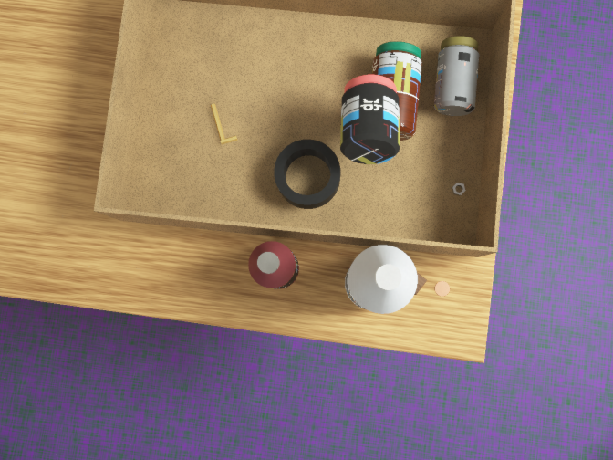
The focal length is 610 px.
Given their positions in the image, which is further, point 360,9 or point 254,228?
point 360,9

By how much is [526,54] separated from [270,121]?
3.722 ft

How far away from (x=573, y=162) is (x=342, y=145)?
46.32 inches

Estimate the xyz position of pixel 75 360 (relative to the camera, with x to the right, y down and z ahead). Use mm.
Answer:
(-670, 377, 1800)

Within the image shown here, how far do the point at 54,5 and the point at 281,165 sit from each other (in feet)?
1.659

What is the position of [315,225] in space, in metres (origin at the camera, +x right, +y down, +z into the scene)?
(0.015, -0.007, 1.025)

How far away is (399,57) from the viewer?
0.969m

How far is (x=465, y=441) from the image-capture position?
1.729m

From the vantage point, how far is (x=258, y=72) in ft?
3.472

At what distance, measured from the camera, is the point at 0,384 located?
5.911ft

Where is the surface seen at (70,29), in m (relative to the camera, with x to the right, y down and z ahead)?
(-0.411, -0.349, 1.084)

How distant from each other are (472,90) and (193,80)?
0.468 m

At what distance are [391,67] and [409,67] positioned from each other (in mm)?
28

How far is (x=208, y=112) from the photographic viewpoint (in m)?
1.054

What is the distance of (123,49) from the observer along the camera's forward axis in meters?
0.959

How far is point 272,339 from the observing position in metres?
1.783

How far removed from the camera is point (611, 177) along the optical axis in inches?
70.60

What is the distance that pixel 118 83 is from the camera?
951 mm

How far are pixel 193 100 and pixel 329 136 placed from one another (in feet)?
0.791
